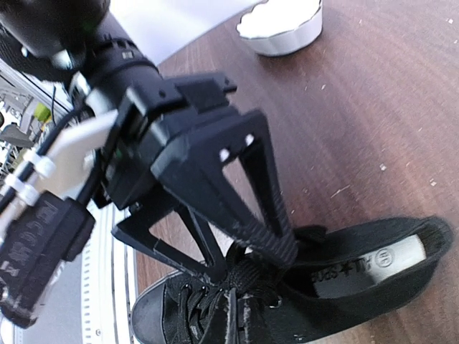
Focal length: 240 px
On a round trip from its current spot to the size label seen at x=345, y=279 and back, does the gripper's return leg head left in the camera view?
A: no
B: yes
B
Within the frame, could more equal-width items be lined up side by side to the left of the size label seen at x=345, y=279 than to its right?
A: no
B: yes
B
